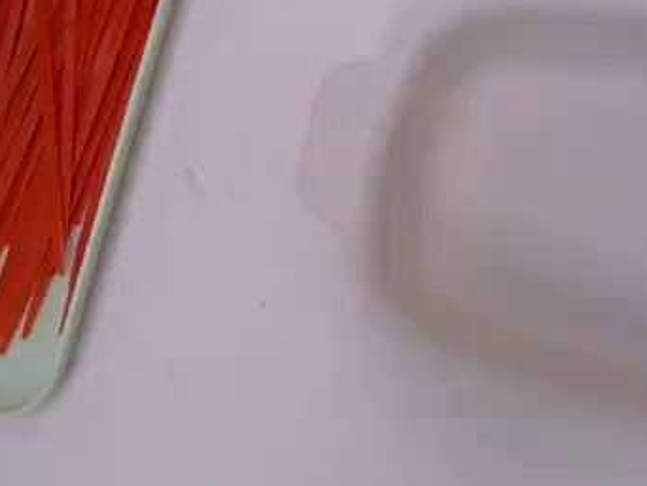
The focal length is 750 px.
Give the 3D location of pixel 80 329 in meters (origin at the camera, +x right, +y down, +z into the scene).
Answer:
(-0.110, 0.039, 0.335)

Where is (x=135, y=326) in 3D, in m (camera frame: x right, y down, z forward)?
(-0.083, 0.037, 0.328)

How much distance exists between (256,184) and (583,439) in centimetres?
16.7

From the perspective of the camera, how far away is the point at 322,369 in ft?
1.011

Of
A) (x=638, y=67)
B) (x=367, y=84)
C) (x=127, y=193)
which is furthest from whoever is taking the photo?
(x=127, y=193)

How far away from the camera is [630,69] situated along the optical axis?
0.929ft

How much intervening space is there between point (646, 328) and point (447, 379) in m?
0.078

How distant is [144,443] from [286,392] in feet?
0.227

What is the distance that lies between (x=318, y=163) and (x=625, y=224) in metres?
0.124

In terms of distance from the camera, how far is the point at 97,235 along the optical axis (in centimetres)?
32.6

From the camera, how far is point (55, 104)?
0.335m

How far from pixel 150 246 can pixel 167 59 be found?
8.3cm

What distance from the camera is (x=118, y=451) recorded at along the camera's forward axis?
32.8cm

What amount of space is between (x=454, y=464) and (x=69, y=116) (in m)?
0.223

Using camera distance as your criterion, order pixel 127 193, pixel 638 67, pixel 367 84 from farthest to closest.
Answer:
pixel 127 193
pixel 367 84
pixel 638 67

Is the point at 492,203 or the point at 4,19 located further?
the point at 4,19

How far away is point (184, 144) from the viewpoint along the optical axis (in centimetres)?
32.6

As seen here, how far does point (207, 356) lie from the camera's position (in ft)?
1.050

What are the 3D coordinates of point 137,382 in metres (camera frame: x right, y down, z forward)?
(-0.082, 0.062, 0.327)

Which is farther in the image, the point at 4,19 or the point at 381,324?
the point at 4,19

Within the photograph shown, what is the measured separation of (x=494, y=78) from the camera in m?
0.296

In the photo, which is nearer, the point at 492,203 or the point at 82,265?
the point at 492,203

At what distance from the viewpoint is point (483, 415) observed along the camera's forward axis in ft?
0.959
